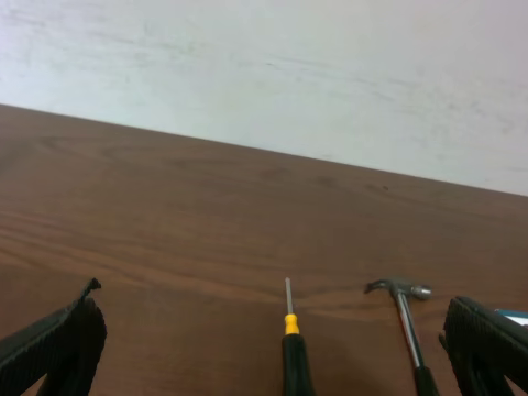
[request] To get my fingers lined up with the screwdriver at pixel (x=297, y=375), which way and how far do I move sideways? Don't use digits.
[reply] two centimetres to the right
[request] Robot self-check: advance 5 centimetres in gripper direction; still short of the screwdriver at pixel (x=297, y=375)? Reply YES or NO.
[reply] YES
